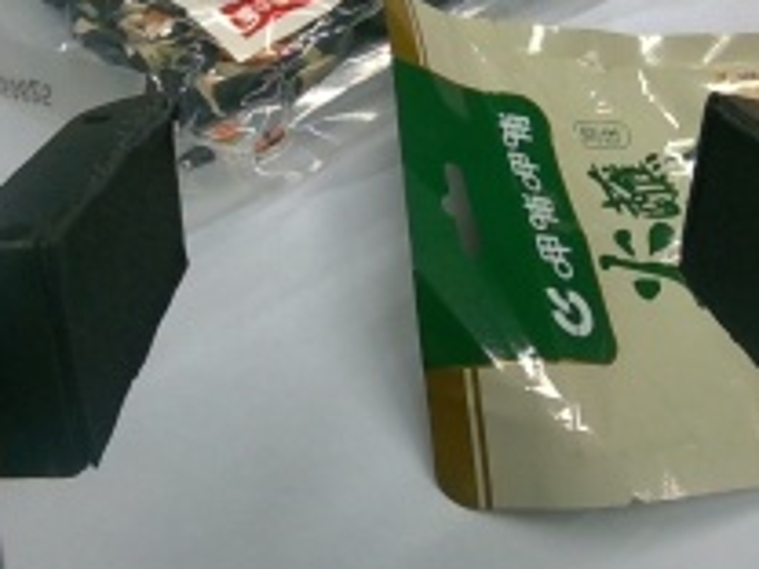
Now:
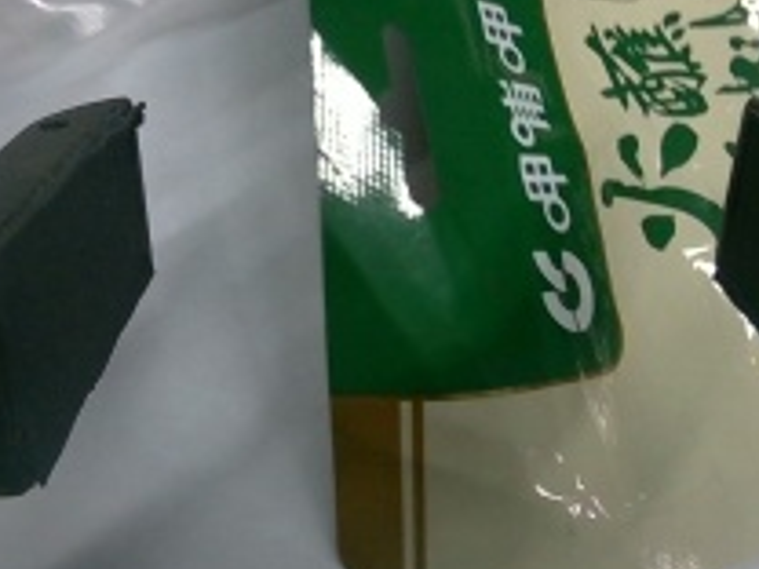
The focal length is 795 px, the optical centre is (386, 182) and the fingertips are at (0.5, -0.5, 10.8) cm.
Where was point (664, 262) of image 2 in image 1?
[652, 307]
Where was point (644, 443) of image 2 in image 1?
[634, 408]
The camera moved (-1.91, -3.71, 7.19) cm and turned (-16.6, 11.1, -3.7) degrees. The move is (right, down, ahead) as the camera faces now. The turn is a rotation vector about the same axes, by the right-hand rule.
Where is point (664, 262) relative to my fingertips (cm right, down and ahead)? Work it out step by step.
Same point in image 1: (652, 307)
Lens distortion: small
With the camera's turn undone = (652, 307) rotated by (16.6, -11.1, 3.7) degrees = (487, 85)
Disparity in x = 487 - 664 = -177 px
Pixels from centre = 487 - 386 = 101 px
Depth = (focal length * move right - pixels from centre * move ahead) / disparity = (795 * (-1.91) - 101 * 7.19) / (-177) = (-1518.45 - 726.19) / (-177) = -2244.64 / (-177) = 12.7 cm
Right of the camera = (x - centre x) * depth / focal length = (664 - 386) * 12.7 / 795 = 4.4 cm
Down from the camera = (y - centre y) * depth / focal length = (262 - 182) * 12.7 / 795 = 1.3 cm
Offset = (right, down, depth) - fingertips = (4.4, 1.3, 12.7) - (0.5, -0.5, 10.8) = (3.9, 1.8, 1.9) cm
Is that point where the fingertips would close? no
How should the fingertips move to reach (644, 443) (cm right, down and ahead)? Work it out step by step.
Same point in image 1: (634, 408)
Lens distortion: small
With the camera's turn undone = (634, 408) rotated by (16.6, -11.1, 3.7) degrees = (459, 177)
Disparity in y = 177 - 443 = -266 px
Pixels from centre = 177 - 182 = -5 px
Depth = (focal length * move down - pixels from centre * move ahead) / disparity = (795 * (-3.71) - (-5) * 7.19) / (-266) = (-2949.45 - (-35.95)) / (-266) = -2913.5 / (-266) = 11.0 cm
Right of the camera = (x - centre x) * depth / focal length = (644 - 386) * 11.0 / 795 = 3.6 cm
Down from the camera = (y - centre y) * depth / focal length = (443 - 182) * 11.0 / 795 = 3.6 cm
Offset = (right, down, depth) - fingertips = (3.6, 3.6, 11.0) - (0.5, -0.5, 10.8) = (3.1, 4.1, 0.2) cm
Is that point where the fingertips would close? no
